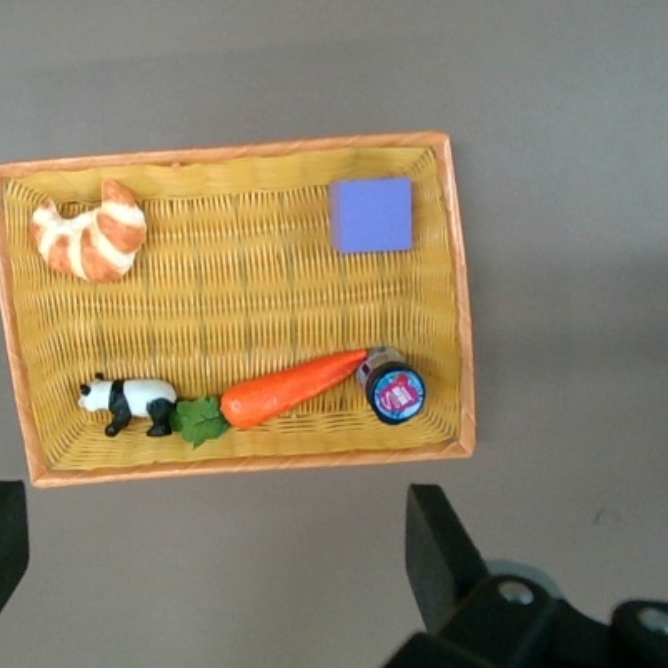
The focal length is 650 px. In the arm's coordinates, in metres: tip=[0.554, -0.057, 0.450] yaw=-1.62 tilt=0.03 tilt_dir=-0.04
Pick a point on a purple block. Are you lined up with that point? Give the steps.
Purple block: pixel (372, 220)
Going straight down, the gripper lands at: (247, 316)
Gap right in the picture ≈ 0.108 m
Gap up in the picture ≈ 0.086 m
Picture right, in the arm's axes = (cos(yaw), sin(yaw)) = (cos(-1.62), sin(-1.62)) = (-0.049, -0.999)
Picture up, in the arm's axes = (-sin(yaw), cos(yaw)) = (0.999, -0.049)
Move = gap right × picture right + gap up × picture up = 0.108 × (-0.049, -0.999) + 0.086 × (0.999, -0.049) = (0.081, -0.112) m
Target = tip + move = (0.554, -0.057) + (0.081, -0.112) = (0.635, -0.169) m
Length of the move = √(0.081² + (-0.112)²) = 0.138 m
Lined up (within 0.02 m)? 0.138 ≥ 0.02, so no
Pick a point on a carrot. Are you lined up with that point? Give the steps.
Carrot: pixel (257, 400)
Going straight down, the gripper lands at: (247, 316)
Gap right in the picture ≈ 0.008 m
Gap up in the picture ≈ -0.074 m
Picture right, in the arm's axes = (cos(yaw), sin(yaw)) = (cos(-1.62), sin(-1.62)) = (-0.049, -0.999)
Picture up, in the arm's axes = (-sin(yaw), cos(yaw)) = (0.999, -0.049)
Move = gap right × picture right + gap up × picture up = 0.008 × (-0.049, -0.999) + (-0.074) × (0.999, -0.049) = (-0.074, -0.004) m
Target = tip + move = (0.554, -0.057) + (-0.074, -0.004) = (0.480, -0.061) m
Length of the move = √((-0.074)² + (-0.004)²) = 0.074 m
Lined up (within 0.02 m)? 0.074 ≥ 0.02, so no
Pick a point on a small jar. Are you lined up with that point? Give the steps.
Small jar: pixel (393, 387)
Going straight down, the gripper lands at: (247, 316)
Gap right in the picture ≈ 0.122 m
Gap up in the picture ≈ -0.051 m
Picture right, in the arm's axes = (cos(yaw), sin(yaw)) = (cos(-1.62), sin(-1.62)) = (-0.049, -0.999)
Picture up, in the arm's axes = (-sin(yaw), cos(yaw)) = (0.999, -0.049)
Move = gap right × picture right + gap up × picture up = 0.122 × (-0.049, -0.999) + (-0.051) × (0.999, -0.049) = (-0.057, -0.119) m
Target = tip + move = (0.554, -0.057) + (-0.057, -0.119) = (0.497, -0.176) m
Length of the move = √((-0.057)² + (-0.119)²) = 0.132 m
Lined up (within 0.02 m)? 0.132 ≥ 0.02, so no
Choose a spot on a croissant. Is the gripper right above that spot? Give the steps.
Croissant: pixel (94, 245)
Going straight down, the gripper lands at: (247, 316)
Gap right in the picture ≈ -0.131 m
Gap up in the picture ≈ 0.071 m
Picture right, in the arm's axes = (cos(yaw), sin(yaw)) = (cos(-1.62), sin(-1.62)) = (-0.049, -0.999)
Picture up, in the arm's axes = (-sin(yaw), cos(yaw)) = (0.999, -0.049)
Move = gap right × picture right + gap up × picture up = -0.131 × (-0.049, -0.999) + 0.071 × (0.999, -0.049) = (0.077, 0.127) m
Target = tip + move = (0.554, -0.057) + (0.077, 0.127) = (0.631, 0.070) m
Length of the move = √(0.077² + 0.127²) = 0.149 m
Lined up (within 0.02 m)? 0.149 ≥ 0.02, so no
